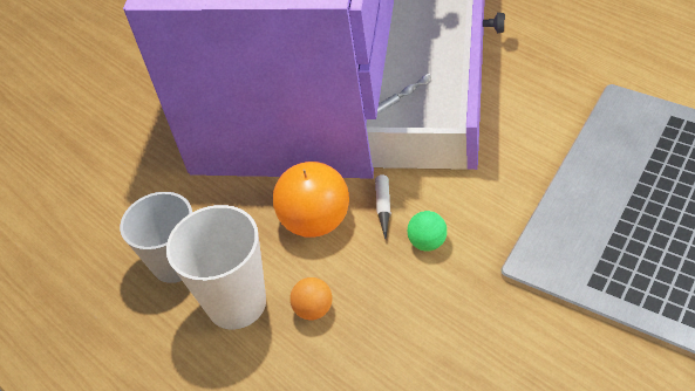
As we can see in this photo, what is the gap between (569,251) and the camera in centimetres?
90.1

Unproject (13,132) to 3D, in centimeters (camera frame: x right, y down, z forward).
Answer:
(-42.7, -8.1, 113.6)

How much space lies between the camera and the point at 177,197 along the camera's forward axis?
929mm

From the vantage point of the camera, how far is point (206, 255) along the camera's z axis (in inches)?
35.62

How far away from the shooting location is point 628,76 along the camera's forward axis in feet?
3.503

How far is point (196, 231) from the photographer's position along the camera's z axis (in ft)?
2.886

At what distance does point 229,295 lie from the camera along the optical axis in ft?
2.775

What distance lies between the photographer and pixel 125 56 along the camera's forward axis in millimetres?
1208

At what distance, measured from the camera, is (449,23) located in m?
1.158

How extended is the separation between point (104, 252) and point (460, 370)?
1.377 ft

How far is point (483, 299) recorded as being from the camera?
892 millimetres

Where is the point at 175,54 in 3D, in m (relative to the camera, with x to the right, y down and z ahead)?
(-0.177, -0.145, 0.899)

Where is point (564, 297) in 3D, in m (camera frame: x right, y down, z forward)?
(0.216, 0.102, 0.867)
